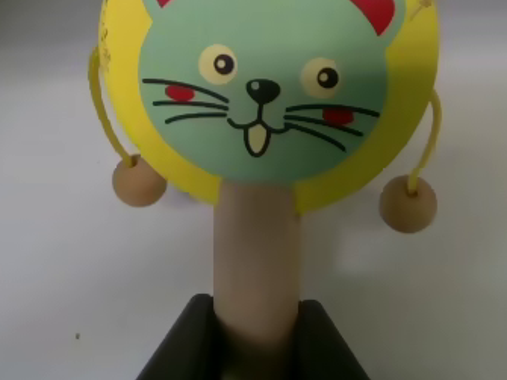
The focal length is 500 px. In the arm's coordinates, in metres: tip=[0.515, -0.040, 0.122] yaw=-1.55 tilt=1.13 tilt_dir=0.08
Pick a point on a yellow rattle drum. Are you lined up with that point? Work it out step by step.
Yellow rattle drum: at (265, 68)
Where the gripper would land if lowered vertically: (260, 306)
Gap right in the picture ~ 0.005 m
Gap up in the picture ~ 0.019 m
Picture right, in the arm's axes = (cos(yaw), sin(yaw)) = (cos(-1.55), sin(-1.55)) = (0.021, -1.000)
Picture up, in the arm's axes = (-sin(yaw), cos(yaw)) = (1.000, 0.021)
Move = gap right * picture right + gap up * picture up = 0.005 * (0.021, -1.000) + 0.019 * (1.000, 0.021) = (0.019, -0.005) m
Target = tip + move = (0.515, -0.040) + (0.019, -0.005) = (0.534, -0.045) m
Distance to move = sqrt(0.019**2 + (-0.005)**2) = 0.01965 m
Lined up (within 0.02 m)? 0.01965 < 0.02, so yes
